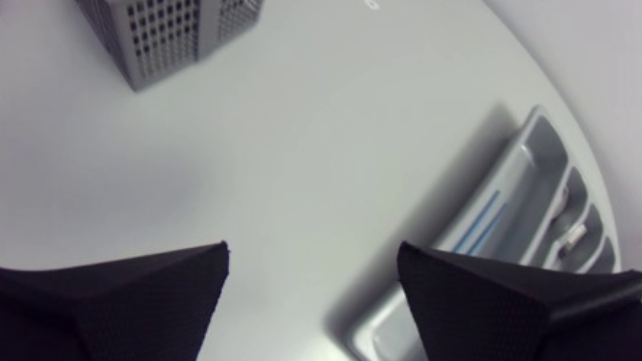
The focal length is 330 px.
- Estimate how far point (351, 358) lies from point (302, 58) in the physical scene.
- 28 centimetres
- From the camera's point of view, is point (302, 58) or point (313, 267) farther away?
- Point (302, 58)
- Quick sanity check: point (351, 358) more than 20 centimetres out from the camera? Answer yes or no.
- Yes
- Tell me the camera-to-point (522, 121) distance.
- 41 centimetres
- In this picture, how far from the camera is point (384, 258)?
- 28 centimetres
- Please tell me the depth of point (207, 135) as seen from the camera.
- 26 centimetres
